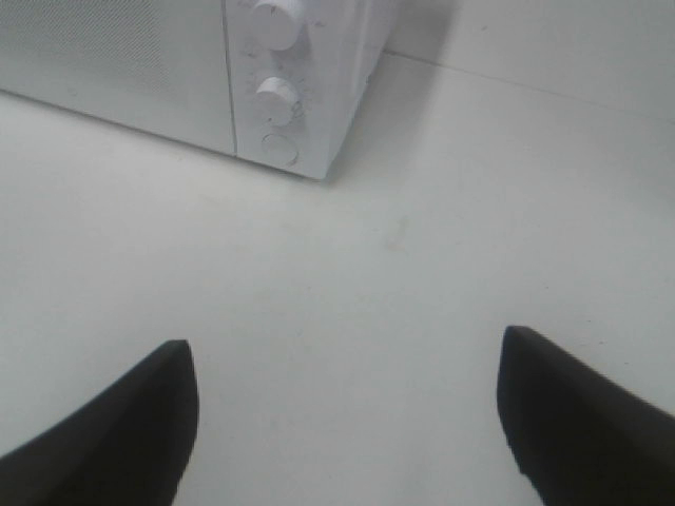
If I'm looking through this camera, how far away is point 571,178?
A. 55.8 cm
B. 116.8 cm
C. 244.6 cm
A
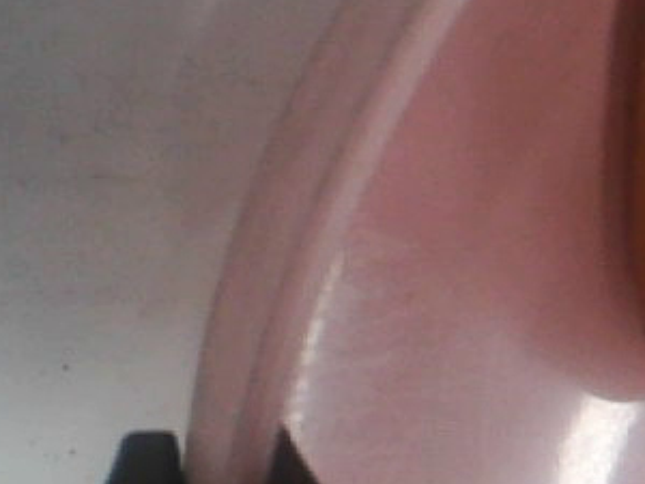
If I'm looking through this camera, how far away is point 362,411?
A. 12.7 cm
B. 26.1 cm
A
